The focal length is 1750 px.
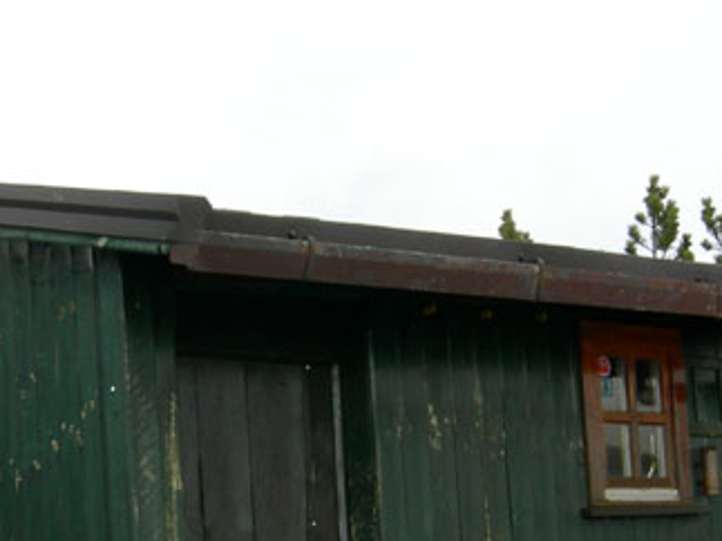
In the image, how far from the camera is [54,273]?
660 cm

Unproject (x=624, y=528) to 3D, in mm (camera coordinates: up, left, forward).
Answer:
(-1224, -1252, 8260)

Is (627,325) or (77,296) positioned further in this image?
(627,325)

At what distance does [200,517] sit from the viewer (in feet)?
22.4

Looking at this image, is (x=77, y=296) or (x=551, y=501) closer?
(x=77, y=296)

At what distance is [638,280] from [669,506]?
142cm

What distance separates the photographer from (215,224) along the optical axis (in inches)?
240

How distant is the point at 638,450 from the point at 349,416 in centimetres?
184

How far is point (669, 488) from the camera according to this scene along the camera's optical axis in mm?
8542

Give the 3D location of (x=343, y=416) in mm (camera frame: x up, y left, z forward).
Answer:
(-613, 75, 7296)

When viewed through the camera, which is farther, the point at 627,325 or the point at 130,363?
the point at 627,325

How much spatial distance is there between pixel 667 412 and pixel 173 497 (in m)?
3.18

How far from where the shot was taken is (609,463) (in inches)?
325

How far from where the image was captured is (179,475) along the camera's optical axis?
21.0ft

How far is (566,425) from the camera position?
8067mm

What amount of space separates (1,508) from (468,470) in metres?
2.03

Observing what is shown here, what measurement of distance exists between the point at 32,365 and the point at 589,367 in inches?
110

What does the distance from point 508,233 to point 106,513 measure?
8993 mm

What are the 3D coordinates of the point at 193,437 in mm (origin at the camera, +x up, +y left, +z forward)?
(-660, 666, 6895)

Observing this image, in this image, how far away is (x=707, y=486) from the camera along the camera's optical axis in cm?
878

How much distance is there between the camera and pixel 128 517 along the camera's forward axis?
6187 mm
